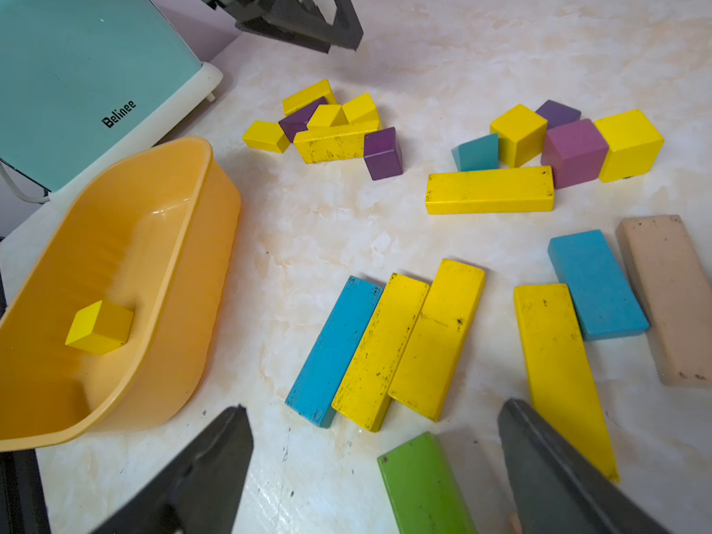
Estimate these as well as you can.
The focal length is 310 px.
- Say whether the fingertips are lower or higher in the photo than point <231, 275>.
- lower
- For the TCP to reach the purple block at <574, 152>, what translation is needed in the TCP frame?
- right: 0.133 m / up: 0.045 m / forward: 0.153 m
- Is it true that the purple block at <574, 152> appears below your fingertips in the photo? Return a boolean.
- false
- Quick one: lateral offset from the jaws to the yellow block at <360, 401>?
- left: 0.010 m
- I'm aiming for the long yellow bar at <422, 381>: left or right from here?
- right
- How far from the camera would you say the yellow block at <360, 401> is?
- roughly 0.187 m
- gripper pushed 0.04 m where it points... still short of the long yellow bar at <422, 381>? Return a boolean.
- true
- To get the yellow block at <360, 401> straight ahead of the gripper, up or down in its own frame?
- down
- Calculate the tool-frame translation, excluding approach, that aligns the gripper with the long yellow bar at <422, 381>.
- right: 0.026 m / down: 0.059 m
